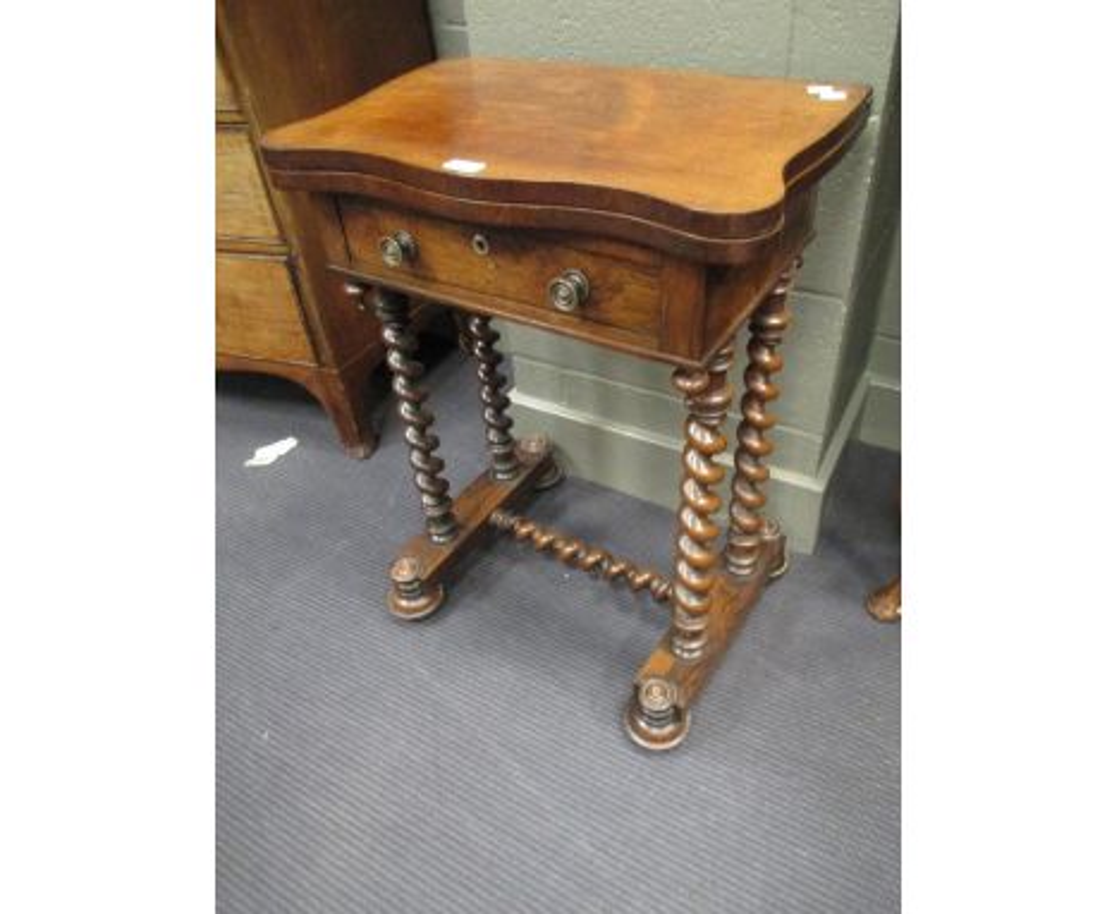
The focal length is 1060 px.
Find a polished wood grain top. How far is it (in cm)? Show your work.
Pixel: (579, 149)
Edge pixels: (264, 144), (842, 149)
Span in the image = √((842 - 264)² + (149 - 144)²) = 578 px
Physical span ≈ 55.9 cm
Distance from the camera = focal length × physical span / span in the image = 1060 × 55.9 / 578 = 102.5 cm
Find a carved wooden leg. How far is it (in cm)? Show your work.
Pixel: (694, 563)
Edge pixels: (661, 745), (718, 352)
Span in the image = √((718 - 661)² + (745 - 352)²) = 397 px
Physical span ≈ 45.3 cm
Distance from the camera = focal length × physical span / span in the image = 1060 × 45.3 / 397 = 121.0 cm
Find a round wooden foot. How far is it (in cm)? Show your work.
Pixel: (656, 716)
Edge pixels: (649, 680), (665, 750)
Span in the image = √((665 - 649)² + (750 - 680)²) = 72 px
Physical span ≈ 8.5 cm
Distance from the camera = focal length × physical span / span in the image = 1060 × 8.5 / 72 = 125.1 cm
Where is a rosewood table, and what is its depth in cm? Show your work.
Pixel: (589, 269)
Edge pixels: (508, 63), (685, 733)
Span in the image = √((685 - 508)² + (733 - 63)²) = 693 px
Physical span ≈ 68.6 cm
Distance from the camera = focal length × physical span / span in the image = 1060 × 68.6 / 693 = 104.9 cm
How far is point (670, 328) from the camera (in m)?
0.971
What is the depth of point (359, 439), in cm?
175.7
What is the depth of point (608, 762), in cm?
126.5
